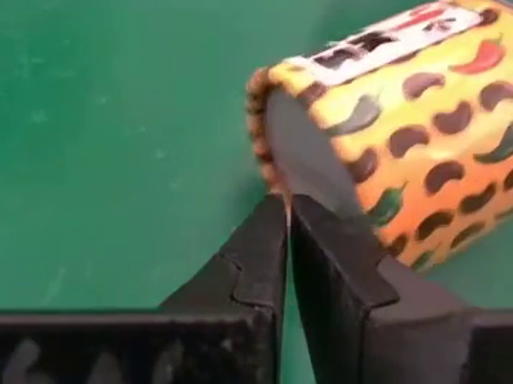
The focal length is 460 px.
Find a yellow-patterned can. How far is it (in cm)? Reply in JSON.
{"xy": [418, 124], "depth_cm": 9.3}
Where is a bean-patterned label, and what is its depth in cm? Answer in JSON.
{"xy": [421, 27], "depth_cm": 10.5}
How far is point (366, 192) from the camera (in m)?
0.089
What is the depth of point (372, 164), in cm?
8.9
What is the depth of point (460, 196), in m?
0.095
